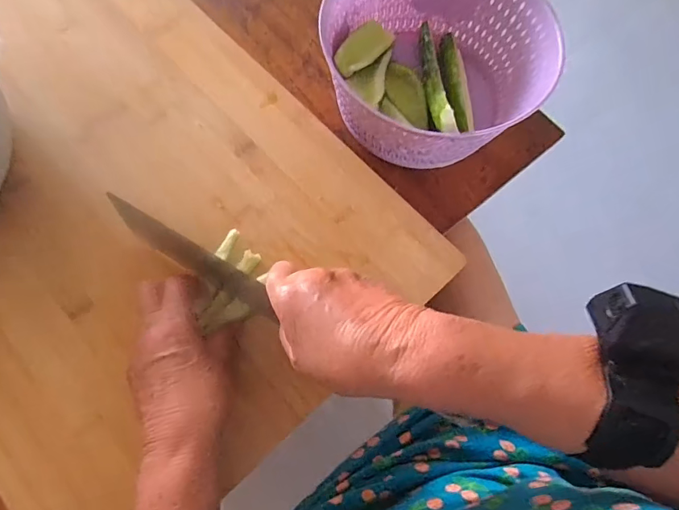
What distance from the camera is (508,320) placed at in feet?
1.57

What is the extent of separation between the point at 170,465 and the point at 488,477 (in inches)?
9.58

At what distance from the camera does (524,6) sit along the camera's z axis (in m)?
0.45

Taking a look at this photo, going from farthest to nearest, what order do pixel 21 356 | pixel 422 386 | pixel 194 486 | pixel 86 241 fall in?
1. pixel 86 241
2. pixel 21 356
3. pixel 194 486
4. pixel 422 386

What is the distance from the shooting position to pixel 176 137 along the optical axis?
430 mm

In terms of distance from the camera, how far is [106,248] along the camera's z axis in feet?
1.28

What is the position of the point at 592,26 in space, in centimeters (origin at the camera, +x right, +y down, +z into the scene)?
(96.5, -87.5, 180.5)

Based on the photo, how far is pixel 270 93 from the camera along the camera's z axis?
45.5cm

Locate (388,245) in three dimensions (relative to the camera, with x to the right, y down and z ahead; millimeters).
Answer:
(43, -8, 412)

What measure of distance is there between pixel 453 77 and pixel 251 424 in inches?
14.63

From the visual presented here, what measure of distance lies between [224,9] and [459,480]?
21.11 inches

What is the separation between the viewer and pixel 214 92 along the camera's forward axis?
450 mm

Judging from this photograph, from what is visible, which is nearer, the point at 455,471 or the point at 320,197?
the point at 455,471

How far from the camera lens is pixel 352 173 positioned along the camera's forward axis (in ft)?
1.41

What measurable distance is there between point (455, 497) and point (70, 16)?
58.4 centimetres

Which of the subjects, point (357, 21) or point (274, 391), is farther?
point (357, 21)

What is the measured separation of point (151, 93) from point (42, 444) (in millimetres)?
327

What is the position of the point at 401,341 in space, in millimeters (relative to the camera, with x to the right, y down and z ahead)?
(34, 48, 252)

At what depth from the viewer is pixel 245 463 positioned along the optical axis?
0.34 meters

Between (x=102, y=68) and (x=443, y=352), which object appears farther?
(x=102, y=68)

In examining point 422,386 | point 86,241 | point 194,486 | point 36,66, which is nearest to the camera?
point 422,386

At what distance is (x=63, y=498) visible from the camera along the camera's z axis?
313 mm

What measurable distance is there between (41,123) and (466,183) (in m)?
0.42
